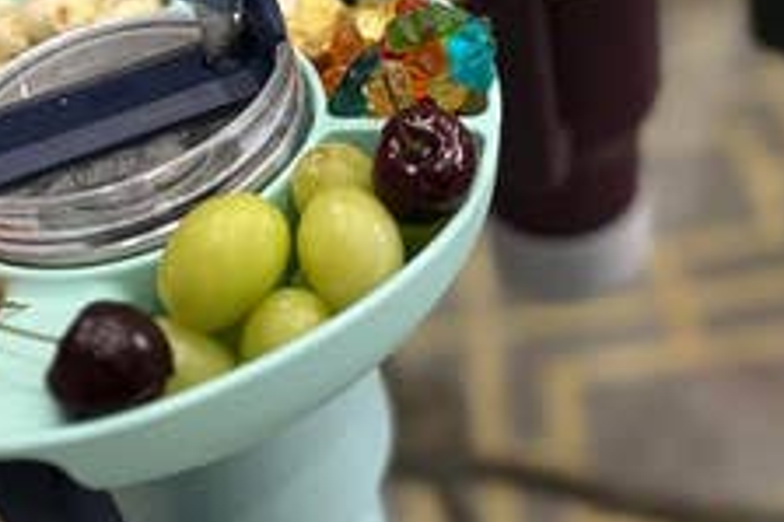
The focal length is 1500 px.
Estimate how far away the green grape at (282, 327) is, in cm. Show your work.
Edge pixels: (238, 353), (324, 305)
True size ~ 3.5 cm
Size in the image = sqrt((324 - 238)**2 + (353 - 305)**2) = 98 px
Depth = focal length * true size / size in the image = 1500 * 3.5 / 98 = 53.6 cm
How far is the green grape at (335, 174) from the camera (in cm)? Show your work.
Edge pixels: (289, 188), (371, 158)
True size ~ 3.4 cm
Size in the image = sqrt((371 - 289)**2 + (188 - 158)**2) = 87 px
Depth = focal length * true size / size in the image = 1500 * 3.4 / 87 = 58.6 cm
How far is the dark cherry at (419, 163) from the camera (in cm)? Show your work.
Edge pixels: (425, 100), (425, 226)
True size ~ 4.8 cm
Size in the image = 226 - 100 = 126 px
Depth = focal length * true size / size in the image = 1500 * 4.8 / 126 = 57.1 cm
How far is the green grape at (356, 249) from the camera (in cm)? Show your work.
Edge pixels: (313, 195), (381, 286)
True size ~ 4.1 cm
Size in the image = sqrt((381 - 313)**2 + (286 - 195)**2) = 114 px
Depth = focal length * true size / size in the image = 1500 * 4.1 / 114 = 53.9 cm
